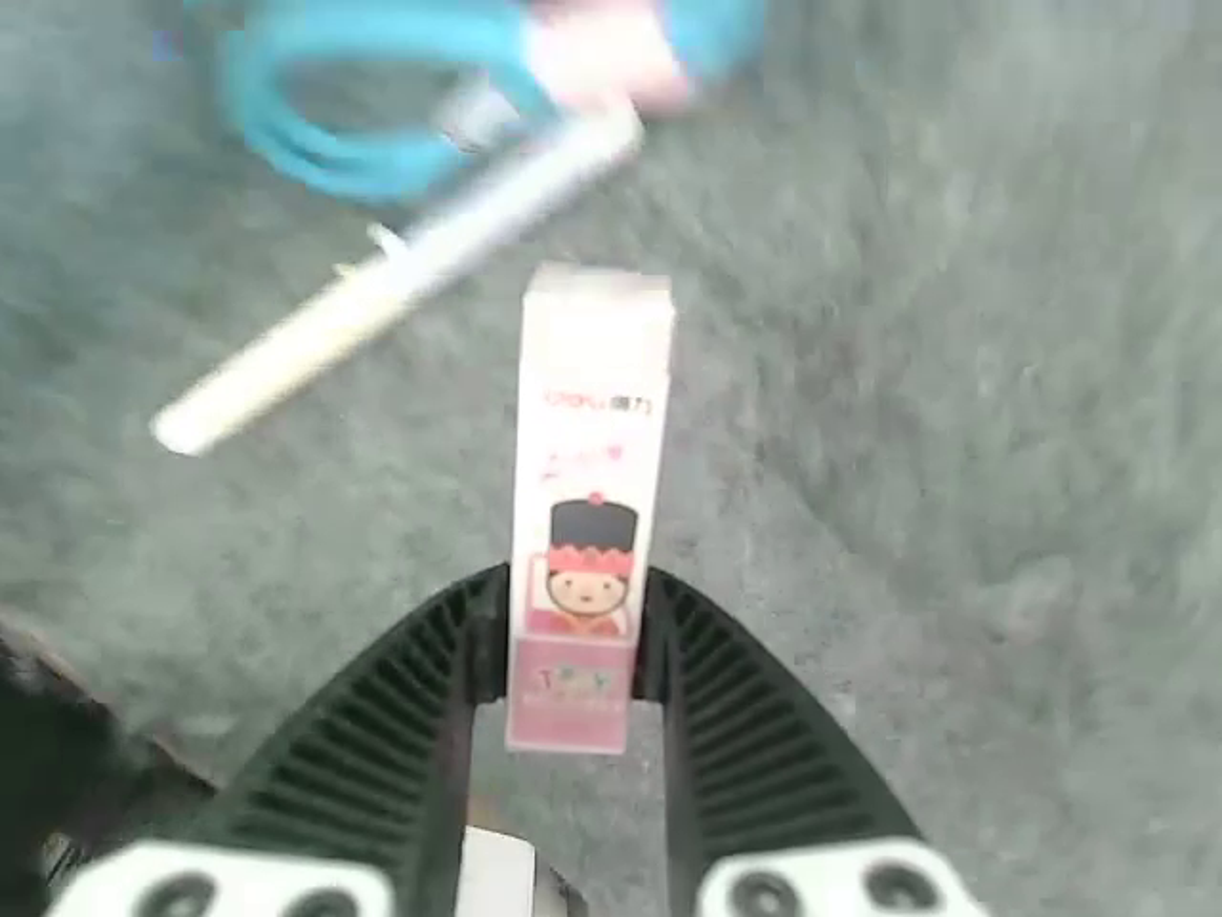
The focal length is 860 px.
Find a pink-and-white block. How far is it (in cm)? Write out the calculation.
Pixel: (590, 459)
Endpoints: (513, 505), (652, 515)
Size in pixels = sqrt((652 - 513)**2 + (515 - 505)**2) = 139 px
Actual size ~ 1.8 cm
Depth = focal length * actual size / size in pixels = 860 * 1.8 / 139 = 11.1 cm
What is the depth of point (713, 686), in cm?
10.5
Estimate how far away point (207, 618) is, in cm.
23.8
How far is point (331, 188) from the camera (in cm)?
20.7
